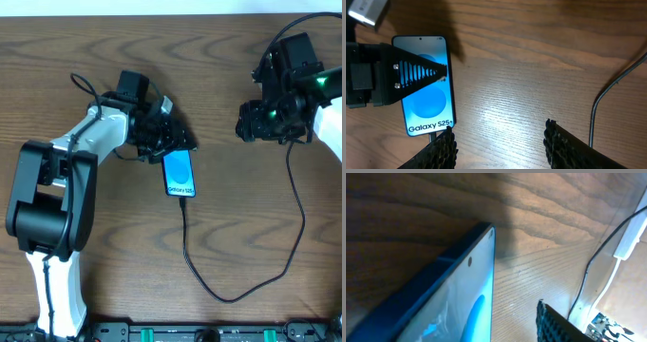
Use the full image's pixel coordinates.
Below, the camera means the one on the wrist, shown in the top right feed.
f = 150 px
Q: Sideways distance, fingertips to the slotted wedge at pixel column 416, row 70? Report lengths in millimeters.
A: 99 millimeters to the left
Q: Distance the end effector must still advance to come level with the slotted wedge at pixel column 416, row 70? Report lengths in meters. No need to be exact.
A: 0.11 meters
